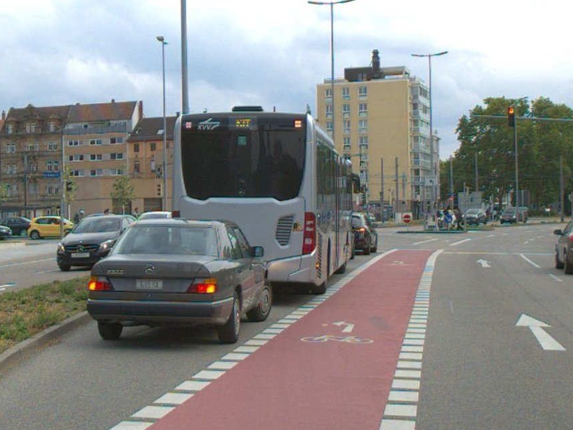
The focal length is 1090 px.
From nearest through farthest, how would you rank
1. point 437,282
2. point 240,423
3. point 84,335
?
point 240,423, point 84,335, point 437,282

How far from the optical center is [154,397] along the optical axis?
9042mm

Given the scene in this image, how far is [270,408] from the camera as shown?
867 cm

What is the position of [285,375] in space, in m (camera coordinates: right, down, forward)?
(-0.01, 1.47, 10.52)

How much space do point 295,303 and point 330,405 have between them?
10144 millimetres

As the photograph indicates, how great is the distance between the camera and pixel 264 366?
10991 millimetres

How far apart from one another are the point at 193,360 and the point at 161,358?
429 millimetres

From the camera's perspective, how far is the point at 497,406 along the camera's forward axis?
9143 mm

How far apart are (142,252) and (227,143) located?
19.1 ft

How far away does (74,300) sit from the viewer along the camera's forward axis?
59.5ft

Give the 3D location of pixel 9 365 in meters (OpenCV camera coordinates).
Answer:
(-2.69, 1.40, 10.38)

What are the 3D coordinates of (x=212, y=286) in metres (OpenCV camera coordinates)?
(-0.82, 0.75, 11.94)

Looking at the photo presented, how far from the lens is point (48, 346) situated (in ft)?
40.2

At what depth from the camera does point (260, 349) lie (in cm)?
1252

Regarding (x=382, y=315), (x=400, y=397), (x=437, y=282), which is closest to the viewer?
(x=400, y=397)

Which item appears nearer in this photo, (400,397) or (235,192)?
(400,397)

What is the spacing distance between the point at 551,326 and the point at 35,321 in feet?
23.8

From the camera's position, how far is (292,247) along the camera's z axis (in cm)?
1849

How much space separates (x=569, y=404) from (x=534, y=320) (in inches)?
298

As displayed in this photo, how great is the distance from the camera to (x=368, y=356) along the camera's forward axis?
38.9ft

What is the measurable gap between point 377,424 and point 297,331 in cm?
642

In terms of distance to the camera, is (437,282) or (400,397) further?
(437,282)

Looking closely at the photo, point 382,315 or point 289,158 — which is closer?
point 382,315
